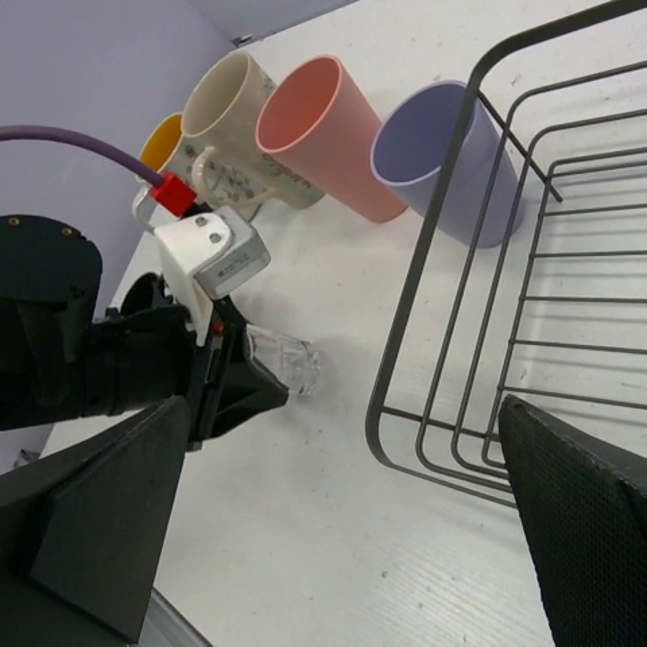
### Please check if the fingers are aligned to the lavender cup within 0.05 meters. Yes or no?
no

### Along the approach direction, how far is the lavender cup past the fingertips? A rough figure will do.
about 0.26 meters

